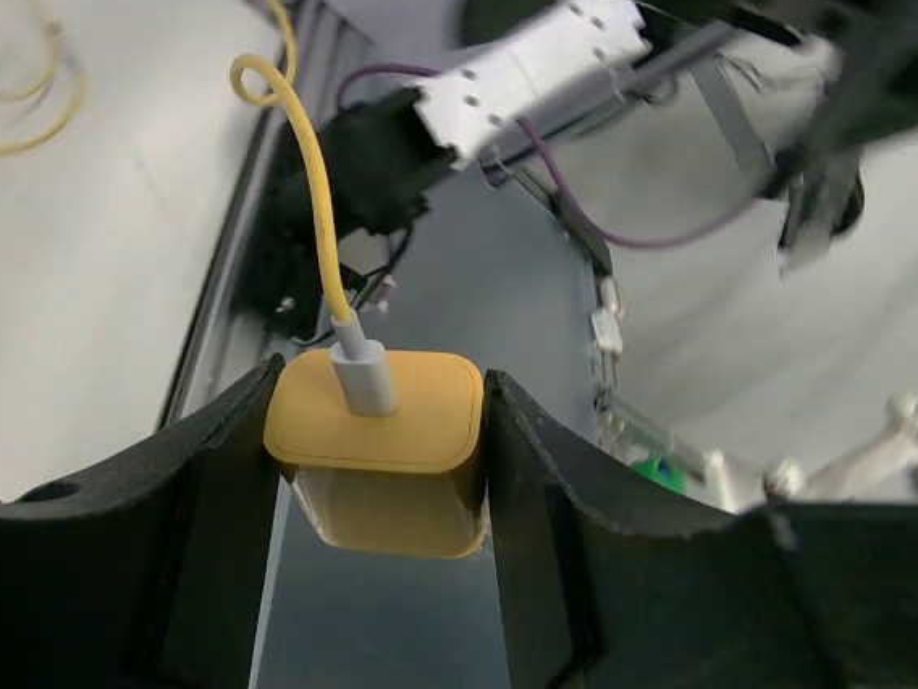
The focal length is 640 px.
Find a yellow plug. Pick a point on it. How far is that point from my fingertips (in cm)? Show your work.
Where the fingertips would meet: at (387, 380), depth ≈ 14.9 cm
Yellow plug: at (391, 482), depth ≈ 11.7 cm
Ahead = object depth - fingertip depth = 11.7 - 14.9 = -3.2 cm
Right of the fingertips ≈ 0.2 cm
Down from the fingertips ≈ 1.5 cm
Total distance = √(ahead² + right² + down²) = √((-3.2)² + 0.2² + 1.5²) = 3.5 cm
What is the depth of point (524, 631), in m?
0.089
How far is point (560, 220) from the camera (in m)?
0.903
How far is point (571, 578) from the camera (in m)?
0.061
